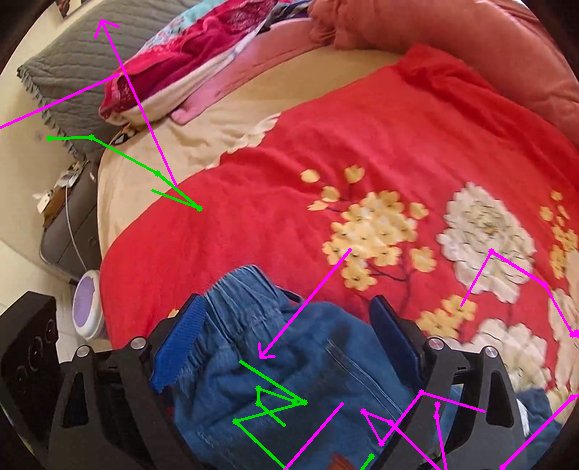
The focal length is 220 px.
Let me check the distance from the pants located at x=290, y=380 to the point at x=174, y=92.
Somewhere around 546 mm.

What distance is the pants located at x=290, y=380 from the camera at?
Roughly 97 mm from the viewpoint.

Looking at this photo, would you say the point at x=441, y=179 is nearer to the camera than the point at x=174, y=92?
yes

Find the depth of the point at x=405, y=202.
I'd say 172 mm.

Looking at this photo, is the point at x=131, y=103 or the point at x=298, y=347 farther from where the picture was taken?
I'd go with the point at x=131, y=103.

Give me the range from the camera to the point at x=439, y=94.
That's 229 mm.

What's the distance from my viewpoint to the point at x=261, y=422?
87 mm or so.

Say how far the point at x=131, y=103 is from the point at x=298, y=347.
About 518 mm, straight-line.

